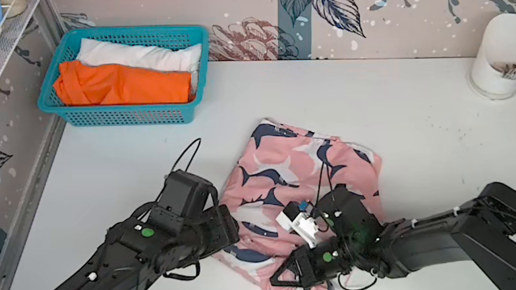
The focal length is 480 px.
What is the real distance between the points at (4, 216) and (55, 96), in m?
0.271
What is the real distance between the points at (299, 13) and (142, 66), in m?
0.407
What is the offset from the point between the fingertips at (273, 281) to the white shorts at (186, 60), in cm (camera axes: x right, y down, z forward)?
-20.7, -42.1, 27.3
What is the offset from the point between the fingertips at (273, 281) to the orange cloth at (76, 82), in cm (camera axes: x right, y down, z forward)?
-44.6, -36.7, 21.5
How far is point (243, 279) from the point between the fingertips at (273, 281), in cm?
5.5
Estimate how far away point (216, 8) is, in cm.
116.7
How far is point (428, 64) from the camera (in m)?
1.236
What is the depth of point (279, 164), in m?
1.031
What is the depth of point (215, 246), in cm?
75.7
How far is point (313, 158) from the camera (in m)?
1.042
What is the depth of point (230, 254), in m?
0.837
